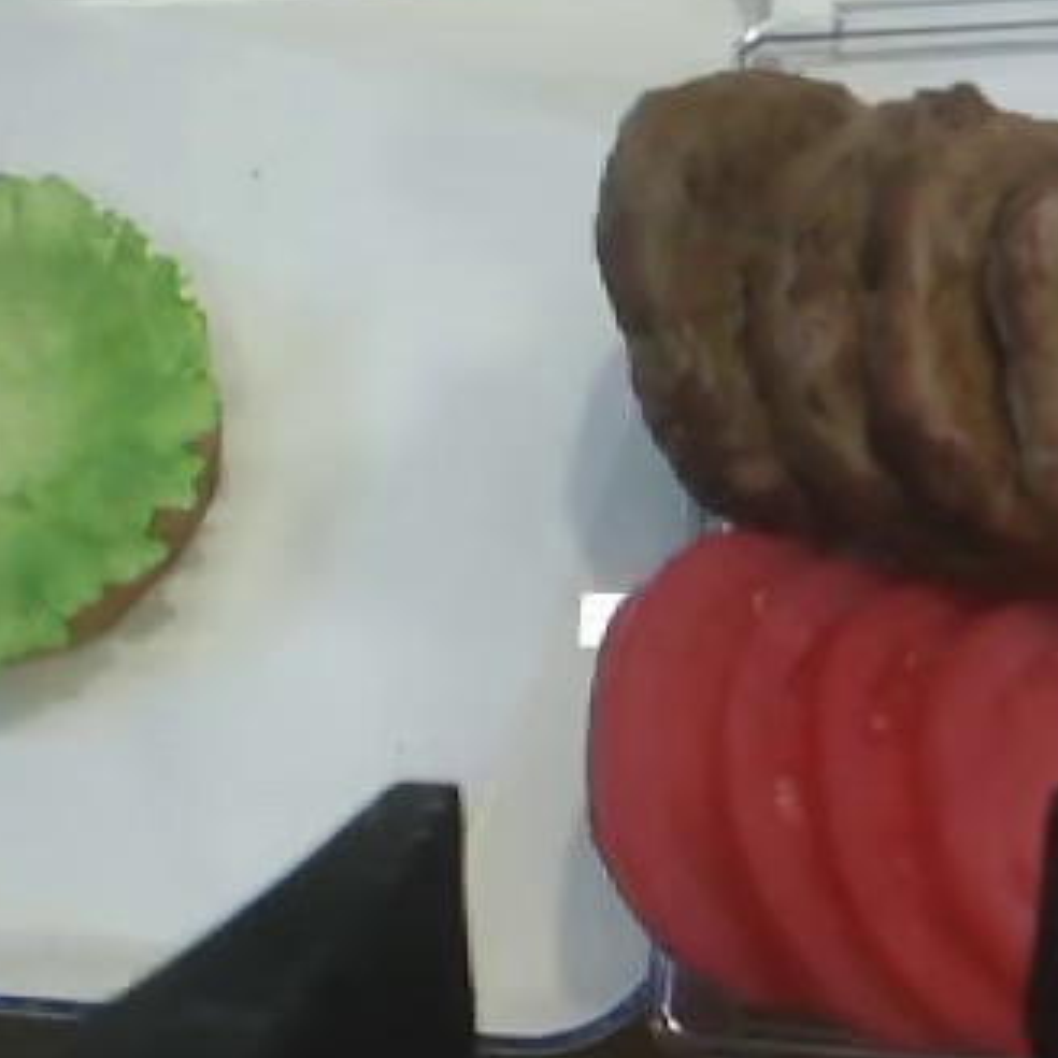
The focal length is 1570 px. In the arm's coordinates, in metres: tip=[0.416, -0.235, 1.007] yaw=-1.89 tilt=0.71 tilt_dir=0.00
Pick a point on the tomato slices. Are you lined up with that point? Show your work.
Tomato slices: pixel (959, 824)
Where the gripper would land if lowered vertically: (969, 977)
Error right in the picture ≈ -0.001 m
Error up in the picture ≈ 0.024 m
Picture right, in the arm's axes = (cos(yaw), sin(yaw)) = (cos(-1.89), sin(-1.89)) = (-0.314, -0.949)
Picture up, in the arm's axes = (-sin(yaw), cos(yaw)) = (0.949, -0.314)
Move = error right × picture right + error up × picture up = -0.001 × (-0.314, -0.949) + 0.024 × (0.949, -0.314) = (0.023, -0.007) m
Target = tip + move = (0.416, -0.235) + (0.023, -0.007) = (0.439, -0.242) m
Length of the move = √(0.023² + (-0.007)²) = 0.024 m
Lined up (within 0.02 m)? 0.024 ≥ 0.02, so no
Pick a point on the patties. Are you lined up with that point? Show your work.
Patties: pixel (1020, 346)
Where the gripper would land if lowered vertically: (969, 977)
Error right in the picture ≈ 0.013 m
Error up in the picture ≈ 0.100 m
Picture right, in the arm's axes = (cos(yaw), sin(yaw)) = (cos(-1.89), sin(-1.89)) = (-0.314, -0.949)
Picture up, in the arm's axes = (-sin(yaw), cos(yaw)) = (0.949, -0.314)
Move = error right × picture right + error up × picture up = 0.013 × (-0.314, -0.949) + 0.100 × (0.949, -0.314) = (0.091, -0.044) m
Target = tip + move = (0.416, -0.235) + (0.091, -0.044) = (0.507, -0.279) m
Length of the move = √(0.091² + (-0.044)²) = 0.101 m
Lined up (within 0.02 m)? 0.101 ≥ 0.02, so no
